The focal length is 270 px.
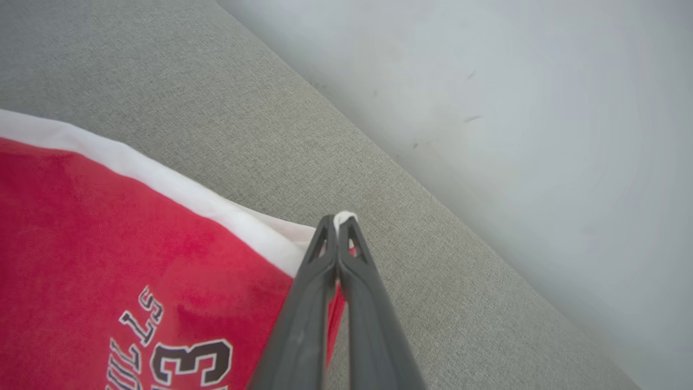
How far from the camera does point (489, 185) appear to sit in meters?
0.331

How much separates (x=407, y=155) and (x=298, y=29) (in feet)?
0.781

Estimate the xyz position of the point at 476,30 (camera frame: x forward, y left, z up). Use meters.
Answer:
(0.231, -0.116, 0.145)

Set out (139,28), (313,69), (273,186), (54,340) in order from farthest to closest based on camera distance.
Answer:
(313,69) → (139,28) → (273,186) → (54,340)

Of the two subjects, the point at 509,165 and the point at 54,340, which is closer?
the point at 54,340

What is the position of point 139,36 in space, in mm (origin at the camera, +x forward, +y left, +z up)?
(218, 175, 133)

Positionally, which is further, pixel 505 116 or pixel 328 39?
pixel 328 39

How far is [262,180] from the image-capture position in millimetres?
197

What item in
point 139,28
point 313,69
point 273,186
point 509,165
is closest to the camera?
point 273,186

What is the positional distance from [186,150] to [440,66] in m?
0.250

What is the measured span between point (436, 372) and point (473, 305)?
0.060 metres

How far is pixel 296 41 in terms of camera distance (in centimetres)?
39.1

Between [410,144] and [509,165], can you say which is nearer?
[509,165]

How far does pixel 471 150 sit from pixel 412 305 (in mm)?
207

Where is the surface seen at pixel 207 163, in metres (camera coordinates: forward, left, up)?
(0.189, 0.099, 0.021)

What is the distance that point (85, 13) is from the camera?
0.698 ft

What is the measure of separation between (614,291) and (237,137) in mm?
441

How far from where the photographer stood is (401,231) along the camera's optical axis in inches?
8.49

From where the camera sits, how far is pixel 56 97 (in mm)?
177

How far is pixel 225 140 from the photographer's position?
0.660ft

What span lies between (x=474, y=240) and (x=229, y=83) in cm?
25.5

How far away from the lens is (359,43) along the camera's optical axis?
0.322 metres

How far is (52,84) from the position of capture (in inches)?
7.09
